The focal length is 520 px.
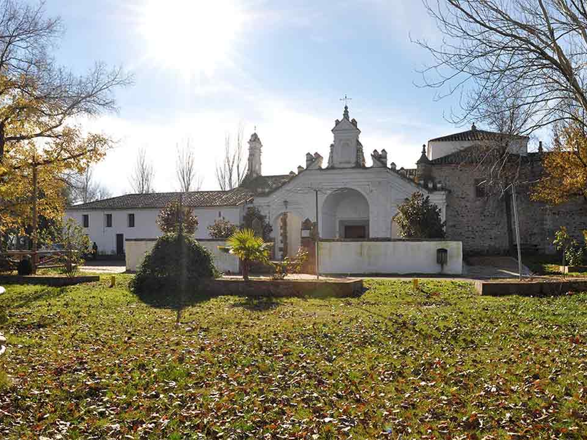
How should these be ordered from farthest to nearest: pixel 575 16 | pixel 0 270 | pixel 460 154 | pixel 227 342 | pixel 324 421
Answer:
1. pixel 460 154
2. pixel 0 270
3. pixel 575 16
4. pixel 227 342
5. pixel 324 421

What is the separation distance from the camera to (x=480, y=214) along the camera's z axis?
108ft

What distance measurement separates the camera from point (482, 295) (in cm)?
1396

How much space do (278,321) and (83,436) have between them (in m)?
5.99

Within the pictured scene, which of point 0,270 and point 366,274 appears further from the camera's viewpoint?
point 366,274

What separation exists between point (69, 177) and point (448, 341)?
69.2 feet

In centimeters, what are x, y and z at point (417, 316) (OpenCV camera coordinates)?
(253, 199, 1069)

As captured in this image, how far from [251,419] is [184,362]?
91.0 inches

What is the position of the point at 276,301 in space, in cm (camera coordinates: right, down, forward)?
(-45, 212, 1350)

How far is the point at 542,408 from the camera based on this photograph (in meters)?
5.25

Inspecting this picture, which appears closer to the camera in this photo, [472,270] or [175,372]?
[175,372]

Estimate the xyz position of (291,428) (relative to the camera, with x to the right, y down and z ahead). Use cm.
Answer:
(-2, 198, 494)

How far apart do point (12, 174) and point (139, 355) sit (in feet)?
47.9

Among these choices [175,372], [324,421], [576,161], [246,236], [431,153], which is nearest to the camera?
[324,421]

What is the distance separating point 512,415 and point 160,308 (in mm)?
9051

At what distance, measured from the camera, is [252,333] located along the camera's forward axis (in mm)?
9220

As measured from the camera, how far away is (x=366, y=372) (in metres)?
6.71

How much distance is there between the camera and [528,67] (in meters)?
10.8

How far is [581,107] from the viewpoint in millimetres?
12429

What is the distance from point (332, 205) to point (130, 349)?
89.8 feet

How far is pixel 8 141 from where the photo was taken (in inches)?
796

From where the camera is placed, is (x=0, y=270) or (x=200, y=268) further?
(x=0, y=270)

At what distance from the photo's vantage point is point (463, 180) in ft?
109
